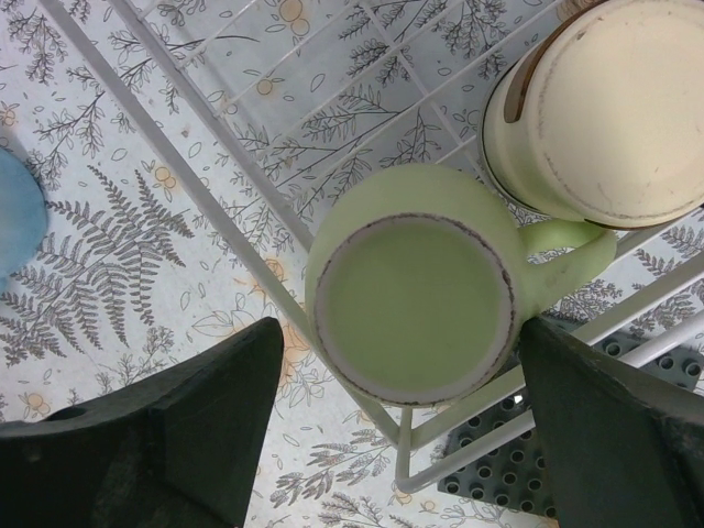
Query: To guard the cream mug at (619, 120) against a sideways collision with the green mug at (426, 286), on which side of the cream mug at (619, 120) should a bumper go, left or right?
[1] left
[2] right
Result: [1] left
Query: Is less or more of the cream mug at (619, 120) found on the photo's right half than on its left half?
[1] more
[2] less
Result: [1] more
